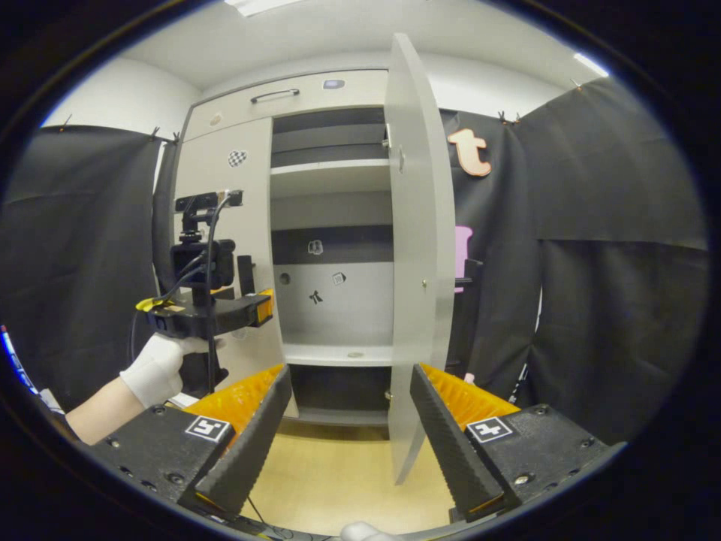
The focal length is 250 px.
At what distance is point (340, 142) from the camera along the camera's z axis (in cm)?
61.0

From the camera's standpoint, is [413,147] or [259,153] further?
[259,153]

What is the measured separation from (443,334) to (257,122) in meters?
0.560

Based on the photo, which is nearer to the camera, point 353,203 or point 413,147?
point 413,147

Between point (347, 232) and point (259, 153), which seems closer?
point (259, 153)

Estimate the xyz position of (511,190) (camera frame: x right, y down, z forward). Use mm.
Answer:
(723, -436, 934)

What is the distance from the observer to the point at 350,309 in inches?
32.59

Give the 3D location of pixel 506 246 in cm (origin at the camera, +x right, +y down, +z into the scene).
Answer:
(67.2, -12.6, 96.1)

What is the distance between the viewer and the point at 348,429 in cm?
64.9

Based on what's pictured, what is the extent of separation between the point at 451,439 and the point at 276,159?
32.38 inches

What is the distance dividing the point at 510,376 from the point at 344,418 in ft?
3.392

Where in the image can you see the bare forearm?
(97, 409)

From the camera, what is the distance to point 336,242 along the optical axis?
0.791m

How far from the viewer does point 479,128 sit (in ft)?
2.959

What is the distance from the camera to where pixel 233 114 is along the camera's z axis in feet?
1.301

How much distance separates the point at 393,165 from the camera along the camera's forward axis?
14.54 inches

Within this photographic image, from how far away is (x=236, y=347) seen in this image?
1.565ft

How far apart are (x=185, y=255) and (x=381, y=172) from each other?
39.1 centimetres
